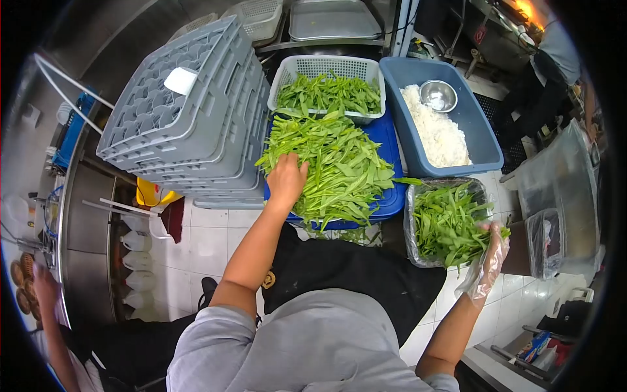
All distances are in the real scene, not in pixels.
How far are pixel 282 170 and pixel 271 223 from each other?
0.113 metres

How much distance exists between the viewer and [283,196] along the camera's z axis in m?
0.406

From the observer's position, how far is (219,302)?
0.960 ft

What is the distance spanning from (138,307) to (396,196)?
162.8 centimetres

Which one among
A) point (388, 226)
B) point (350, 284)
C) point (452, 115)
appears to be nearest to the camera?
point (350, 284)

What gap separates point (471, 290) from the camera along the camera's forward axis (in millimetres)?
246

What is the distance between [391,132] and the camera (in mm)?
645

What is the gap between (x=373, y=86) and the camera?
616 millimetres

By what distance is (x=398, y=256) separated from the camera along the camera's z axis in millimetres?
601

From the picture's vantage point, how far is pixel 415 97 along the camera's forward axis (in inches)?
26.54

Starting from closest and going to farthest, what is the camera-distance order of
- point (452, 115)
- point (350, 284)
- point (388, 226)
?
point (350, 284) → point (452, 115) → point (388, 226)

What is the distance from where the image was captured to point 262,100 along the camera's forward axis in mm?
718

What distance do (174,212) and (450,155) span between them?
154.0cm

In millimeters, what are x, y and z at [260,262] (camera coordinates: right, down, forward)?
(-89, 121, 363)

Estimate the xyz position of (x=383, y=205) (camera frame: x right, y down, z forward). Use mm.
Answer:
(234, 22, 583)

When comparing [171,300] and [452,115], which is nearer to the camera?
[452,115]

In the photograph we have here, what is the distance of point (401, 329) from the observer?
1.260 ft

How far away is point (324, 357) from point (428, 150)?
67.9 centimetres

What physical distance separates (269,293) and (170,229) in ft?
3.271

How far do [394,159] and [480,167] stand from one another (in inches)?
11.96

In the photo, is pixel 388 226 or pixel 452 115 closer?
pixel 452 115

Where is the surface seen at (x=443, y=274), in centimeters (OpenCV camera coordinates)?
(44.9, 24.9, 51.7)
